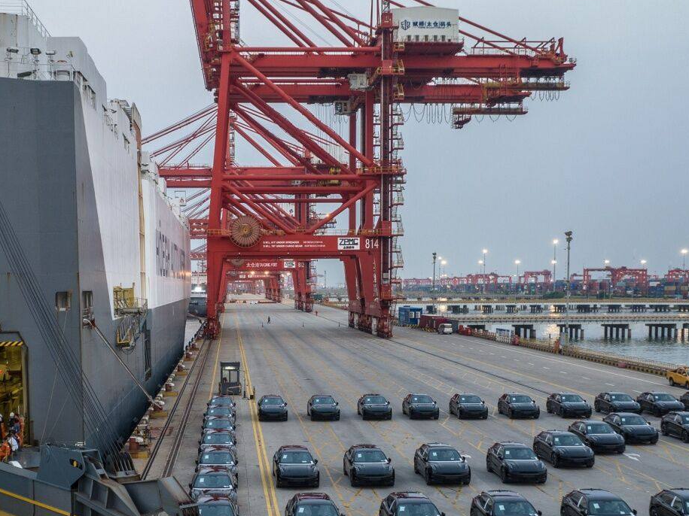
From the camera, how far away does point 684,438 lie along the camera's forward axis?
35.7 m

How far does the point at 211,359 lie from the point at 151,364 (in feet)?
59.5

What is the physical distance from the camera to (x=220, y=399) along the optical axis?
3819 centimetres

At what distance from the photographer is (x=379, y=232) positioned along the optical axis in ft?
258

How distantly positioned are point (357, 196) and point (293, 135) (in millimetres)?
8325

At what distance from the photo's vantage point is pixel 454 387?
5067 cm

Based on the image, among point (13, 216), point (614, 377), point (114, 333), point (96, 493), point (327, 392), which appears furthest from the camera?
point (614, 377)

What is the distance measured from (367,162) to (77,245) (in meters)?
55.3

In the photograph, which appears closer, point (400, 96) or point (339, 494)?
point (339, 494)

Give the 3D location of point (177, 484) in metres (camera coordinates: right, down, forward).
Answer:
(-3.61, 4.90, 18.40)

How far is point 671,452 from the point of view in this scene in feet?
110

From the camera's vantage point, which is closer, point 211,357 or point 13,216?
point 13,216

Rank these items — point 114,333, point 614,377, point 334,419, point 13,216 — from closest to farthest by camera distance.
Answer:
point 13,216 < point 114,333 < point 334,419 < point 614,377

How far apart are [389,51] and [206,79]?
52.9 ft

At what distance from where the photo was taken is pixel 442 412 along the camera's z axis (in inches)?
1666

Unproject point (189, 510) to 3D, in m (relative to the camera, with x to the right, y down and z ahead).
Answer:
(-3.31, 5.40, 18.16)

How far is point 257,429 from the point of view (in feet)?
120

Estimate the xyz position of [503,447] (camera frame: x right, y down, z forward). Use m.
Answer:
(5.11, 6.17, 28.64)

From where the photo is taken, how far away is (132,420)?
3904 centimetres

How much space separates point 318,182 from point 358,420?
131ft

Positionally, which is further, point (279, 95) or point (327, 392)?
point (279, 95)

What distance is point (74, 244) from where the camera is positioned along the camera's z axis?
26275 millimetres

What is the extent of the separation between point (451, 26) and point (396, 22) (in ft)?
14.8
